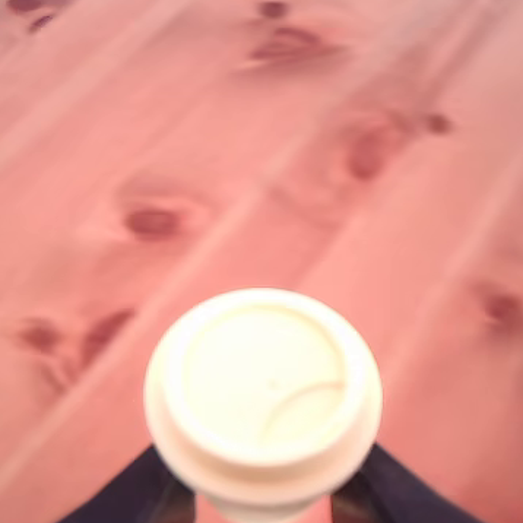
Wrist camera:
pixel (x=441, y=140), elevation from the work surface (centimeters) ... 0
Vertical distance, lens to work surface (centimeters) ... 24
